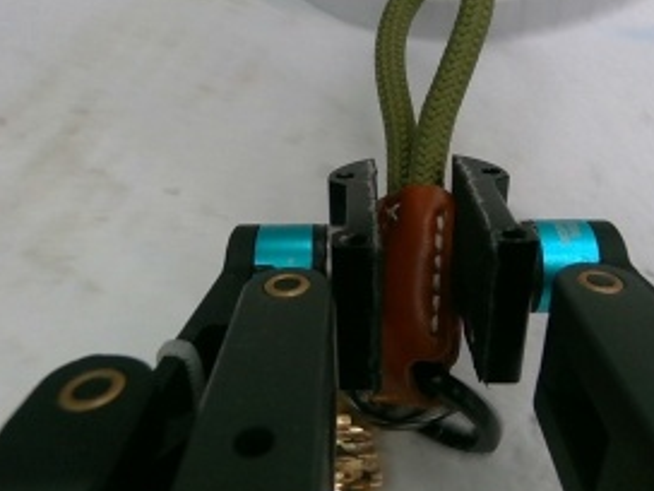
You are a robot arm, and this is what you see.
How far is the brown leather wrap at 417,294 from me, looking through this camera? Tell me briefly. That's 9.3 centimetres.
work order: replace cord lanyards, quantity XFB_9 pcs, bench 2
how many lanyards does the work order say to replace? XFB_9 pcs
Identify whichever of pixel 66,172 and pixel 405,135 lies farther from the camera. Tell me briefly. That would be pixel 66,172.
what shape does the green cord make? it makes a loop, with its two strands coming together at the bottom.
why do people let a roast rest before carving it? resting helps the meat hold on to its juices when it's cut.
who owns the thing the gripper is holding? i can't tell who owns it from a photo.
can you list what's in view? a braided cord, a leather piece, a dark ring, gripper jaws and a pale surface
